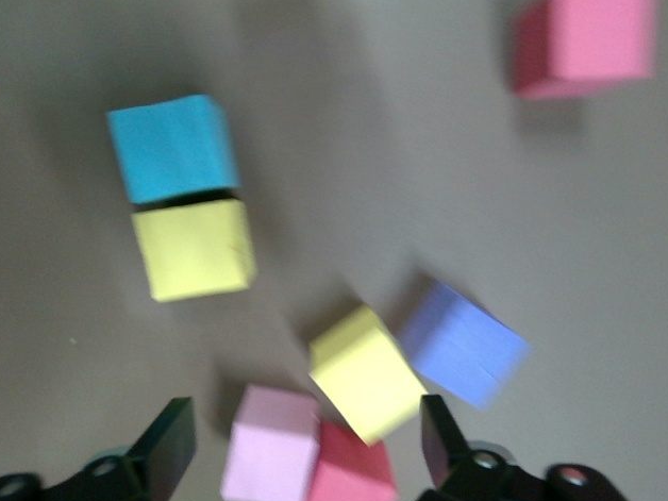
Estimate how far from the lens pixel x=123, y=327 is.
Approximately 338 millimeters.
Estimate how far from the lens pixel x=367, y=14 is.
Approximately 314 millimeters.
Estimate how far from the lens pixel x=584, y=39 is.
Approximately 268 millimeters.
